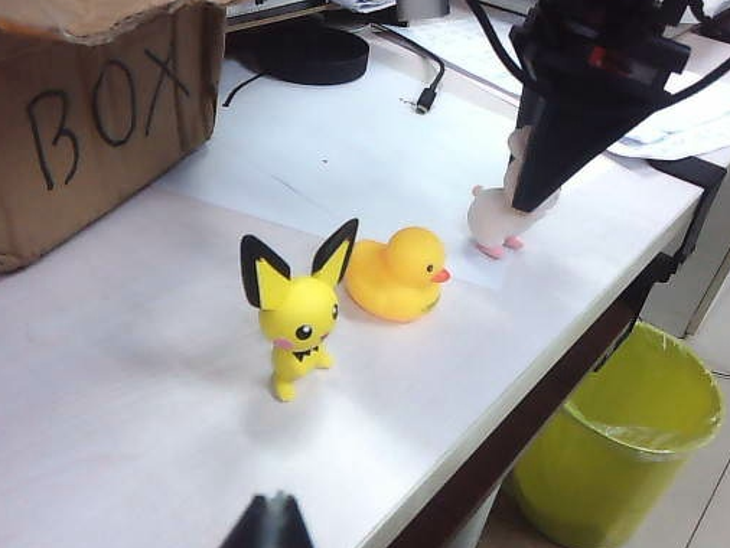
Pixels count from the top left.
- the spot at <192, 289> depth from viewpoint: 31.7 centimeters
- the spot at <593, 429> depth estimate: 80.7 centimeters
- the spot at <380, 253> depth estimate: 31.1 centimeters
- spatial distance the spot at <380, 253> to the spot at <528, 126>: 10.3 centimeters
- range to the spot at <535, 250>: 37.8 centimeters
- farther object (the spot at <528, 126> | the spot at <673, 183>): The spot at <673, 183>
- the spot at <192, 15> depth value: 34.7 centimeters
